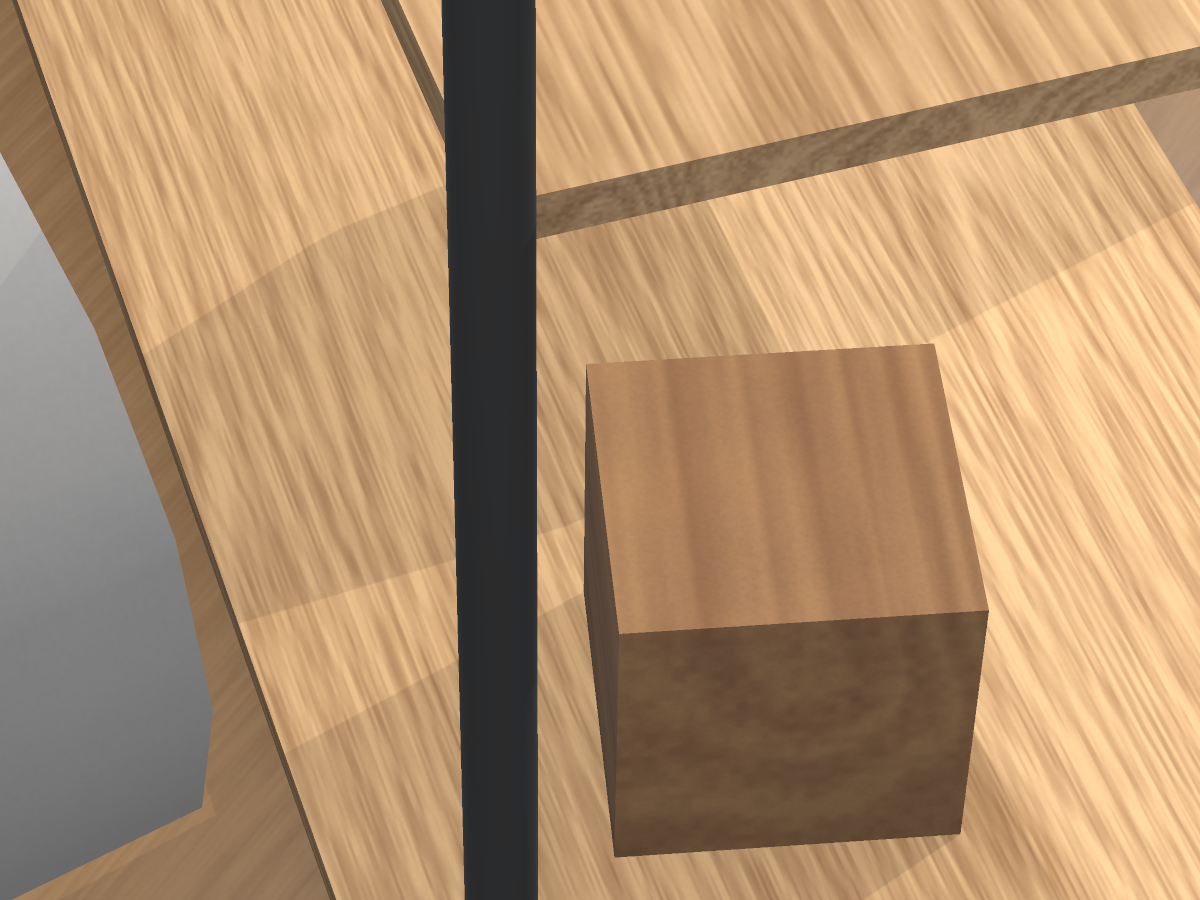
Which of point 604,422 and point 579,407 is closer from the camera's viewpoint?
point 604,422

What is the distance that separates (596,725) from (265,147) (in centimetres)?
14.6

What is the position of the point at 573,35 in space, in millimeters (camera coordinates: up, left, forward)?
(42, 3, 400)

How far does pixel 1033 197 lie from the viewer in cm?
71.3

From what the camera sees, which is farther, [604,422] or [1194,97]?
[1194,97]

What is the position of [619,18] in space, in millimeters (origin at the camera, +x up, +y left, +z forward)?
(44, -2, 402)

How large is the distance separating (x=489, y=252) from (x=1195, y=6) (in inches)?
3.11

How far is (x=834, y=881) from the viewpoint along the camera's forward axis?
611 millimetres

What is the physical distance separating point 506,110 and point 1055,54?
63mm

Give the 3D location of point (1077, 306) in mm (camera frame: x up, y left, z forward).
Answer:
(25, -84, 695)

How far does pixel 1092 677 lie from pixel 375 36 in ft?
0.64

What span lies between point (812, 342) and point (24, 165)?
0.493 ft

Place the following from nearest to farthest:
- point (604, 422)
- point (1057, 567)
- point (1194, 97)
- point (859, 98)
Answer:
point (859, 98) → point (604, 422) → point (1057, 567) → point (1194, 97)

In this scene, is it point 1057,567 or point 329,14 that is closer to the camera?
point 1057,567

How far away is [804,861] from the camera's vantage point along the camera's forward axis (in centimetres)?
61.3

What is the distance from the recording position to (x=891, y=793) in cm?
60.8

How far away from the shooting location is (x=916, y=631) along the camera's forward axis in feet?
1.90

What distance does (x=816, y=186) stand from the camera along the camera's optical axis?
2.344 feet

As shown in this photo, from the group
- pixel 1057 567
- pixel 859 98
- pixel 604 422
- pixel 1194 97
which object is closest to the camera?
pixel 859 98

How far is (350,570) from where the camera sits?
0.65 m

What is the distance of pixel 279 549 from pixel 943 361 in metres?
0.12

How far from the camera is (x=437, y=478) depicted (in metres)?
0.67

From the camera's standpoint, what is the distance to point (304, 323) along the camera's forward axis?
0.69m
